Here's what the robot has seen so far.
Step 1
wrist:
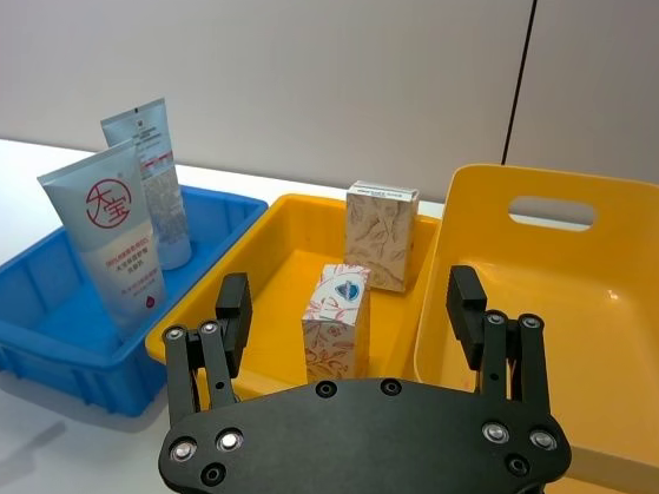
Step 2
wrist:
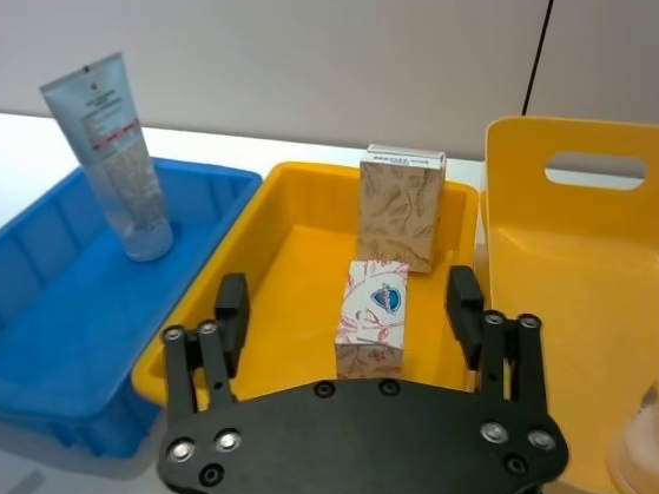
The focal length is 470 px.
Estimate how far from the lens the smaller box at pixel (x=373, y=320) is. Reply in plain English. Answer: It's 216 millimeters away.
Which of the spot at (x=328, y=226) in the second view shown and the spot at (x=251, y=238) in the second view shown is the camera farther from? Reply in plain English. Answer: Looks like the spot at (x=328, y=226) in the second view shown.
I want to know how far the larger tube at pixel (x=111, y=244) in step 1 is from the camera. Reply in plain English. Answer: The camera is 341 millimeters from the larger tube at pixel (x=111, y=244) in step 1.
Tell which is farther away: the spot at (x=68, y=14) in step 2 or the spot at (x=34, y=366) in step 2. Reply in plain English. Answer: The spot at (x=68, y=14) in step 2 lies farther out.
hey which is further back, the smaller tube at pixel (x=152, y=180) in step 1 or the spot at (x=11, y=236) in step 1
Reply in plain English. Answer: The spot at (x=11, y=236) in step 1 is the more distant one.
